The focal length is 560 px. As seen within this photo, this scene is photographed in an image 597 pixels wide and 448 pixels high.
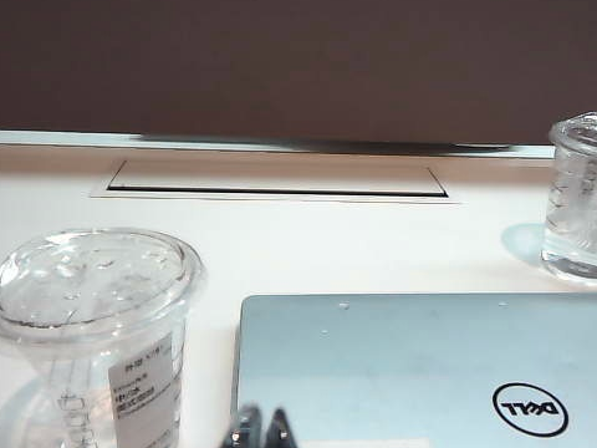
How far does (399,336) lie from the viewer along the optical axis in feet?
1.208

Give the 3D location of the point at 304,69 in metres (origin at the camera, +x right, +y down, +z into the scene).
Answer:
(0.007, -0.190, 0.684)

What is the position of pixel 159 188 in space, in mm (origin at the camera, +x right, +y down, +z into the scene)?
(-150, -39, 618)

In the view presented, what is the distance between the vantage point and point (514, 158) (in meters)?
0.756

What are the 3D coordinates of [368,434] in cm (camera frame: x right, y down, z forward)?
(3.6, 10.9, 29.6)

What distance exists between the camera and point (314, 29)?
0.660m

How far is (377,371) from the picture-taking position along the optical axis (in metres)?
0.338

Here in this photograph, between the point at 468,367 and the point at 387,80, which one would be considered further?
the point at 387,80

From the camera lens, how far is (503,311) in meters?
0.397

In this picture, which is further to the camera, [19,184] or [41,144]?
[41,144]

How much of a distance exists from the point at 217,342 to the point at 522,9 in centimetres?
53.7

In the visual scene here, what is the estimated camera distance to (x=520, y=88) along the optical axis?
0.707 m

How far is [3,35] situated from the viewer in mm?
650

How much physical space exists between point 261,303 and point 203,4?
40.0 centimetres

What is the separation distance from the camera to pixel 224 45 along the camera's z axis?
66.6 cm

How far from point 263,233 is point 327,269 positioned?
8.5 centimetres

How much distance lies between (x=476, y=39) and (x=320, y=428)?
1.771 feet

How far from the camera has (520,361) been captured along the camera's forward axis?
35.0cm

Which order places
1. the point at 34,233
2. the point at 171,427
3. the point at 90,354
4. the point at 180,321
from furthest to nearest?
the point at 34,233, the point at 171,427, the point at 180,321, the point at 90,354

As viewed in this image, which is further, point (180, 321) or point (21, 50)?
point (21, 50)

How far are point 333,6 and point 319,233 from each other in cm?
28.4

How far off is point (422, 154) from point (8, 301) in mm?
597

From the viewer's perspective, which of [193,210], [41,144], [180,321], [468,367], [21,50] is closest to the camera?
[180,321]
